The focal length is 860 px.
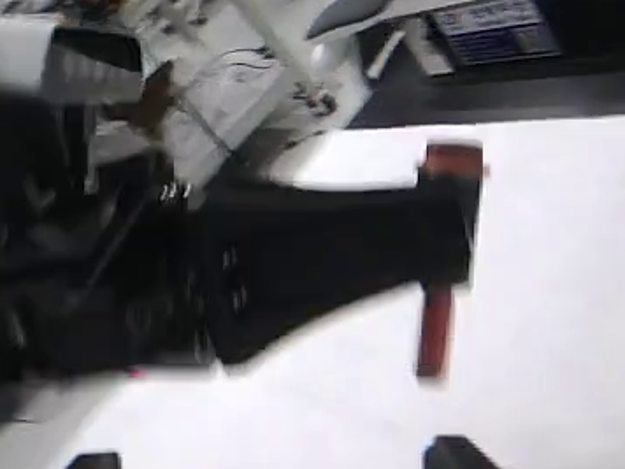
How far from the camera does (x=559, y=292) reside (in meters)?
0.541

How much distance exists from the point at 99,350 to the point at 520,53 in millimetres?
648

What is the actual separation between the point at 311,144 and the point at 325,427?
5.992ft

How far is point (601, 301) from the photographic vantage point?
1.690ft

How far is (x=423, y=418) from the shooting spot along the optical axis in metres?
0.532

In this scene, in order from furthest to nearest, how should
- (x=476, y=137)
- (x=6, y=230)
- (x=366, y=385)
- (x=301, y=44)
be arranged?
(x=301, y=44), (x=476, y=137), (x=366, y=385), (x=6, y=230)

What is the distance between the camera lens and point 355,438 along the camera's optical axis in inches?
21.83

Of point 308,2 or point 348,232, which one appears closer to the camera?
point 348,232

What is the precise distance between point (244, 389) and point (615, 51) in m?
0.405

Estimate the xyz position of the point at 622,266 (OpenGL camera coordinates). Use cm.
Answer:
(18.2, -1.9, -52.6)

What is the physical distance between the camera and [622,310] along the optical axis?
1.648 ft

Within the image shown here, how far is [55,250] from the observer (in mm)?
241

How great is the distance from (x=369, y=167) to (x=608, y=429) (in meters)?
0.394

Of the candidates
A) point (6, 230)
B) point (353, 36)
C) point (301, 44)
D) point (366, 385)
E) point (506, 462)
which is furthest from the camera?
point (301, 44)

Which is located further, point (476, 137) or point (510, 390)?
point (476, 137)

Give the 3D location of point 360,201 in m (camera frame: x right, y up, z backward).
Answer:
(0.014, 0.009, -0.247)

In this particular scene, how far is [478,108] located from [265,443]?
362mm

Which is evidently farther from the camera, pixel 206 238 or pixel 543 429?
pixel 543 429

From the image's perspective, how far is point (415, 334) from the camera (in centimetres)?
59.1

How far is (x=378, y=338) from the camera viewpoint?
0.610 m

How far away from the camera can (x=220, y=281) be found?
25.0 cm

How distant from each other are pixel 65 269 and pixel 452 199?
0.111 metres

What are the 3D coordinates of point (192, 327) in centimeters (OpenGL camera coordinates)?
(-3.6, -2.8, -25.3)
